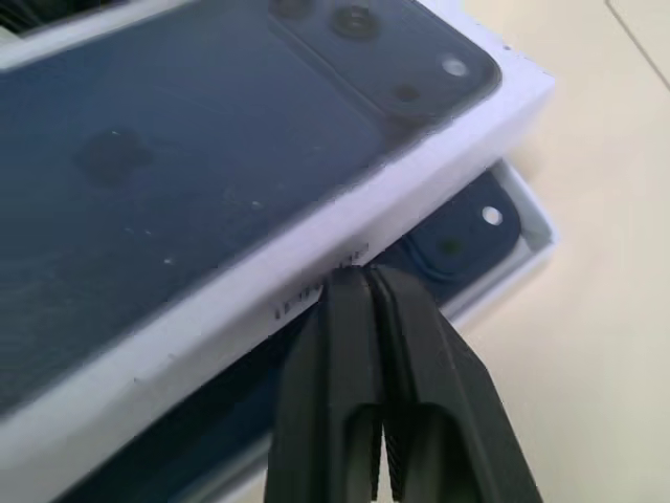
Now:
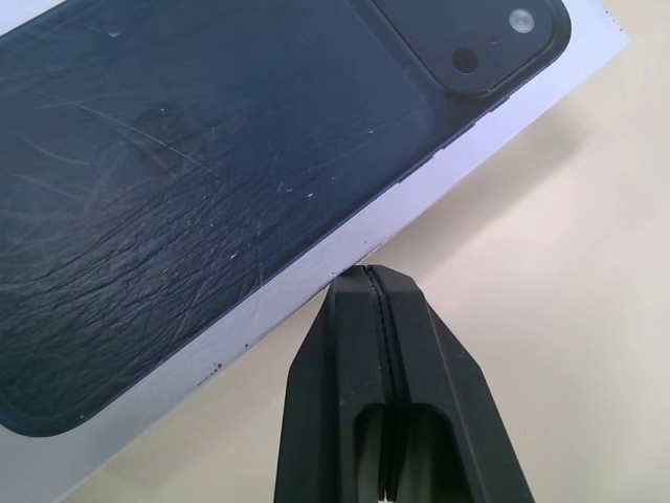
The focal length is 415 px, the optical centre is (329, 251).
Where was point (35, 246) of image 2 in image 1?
out of view
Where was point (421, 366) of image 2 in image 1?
on the gripper
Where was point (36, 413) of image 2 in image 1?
out of view
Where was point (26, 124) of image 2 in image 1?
out of view
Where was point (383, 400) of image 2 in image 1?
on the gripper
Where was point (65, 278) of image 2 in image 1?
out of view
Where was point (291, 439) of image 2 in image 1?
on the gripper
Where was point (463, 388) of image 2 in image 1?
on the gripper
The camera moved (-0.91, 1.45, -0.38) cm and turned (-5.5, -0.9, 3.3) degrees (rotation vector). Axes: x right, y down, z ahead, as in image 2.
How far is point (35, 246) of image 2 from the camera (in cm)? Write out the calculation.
Match in image 1: out of view, so can't triangulate
Depth: about 8.4 cm
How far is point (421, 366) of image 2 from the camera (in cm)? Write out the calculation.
Match in image 1: it moves with the camera, so can't triangulate
Depth: about 6.4 cm
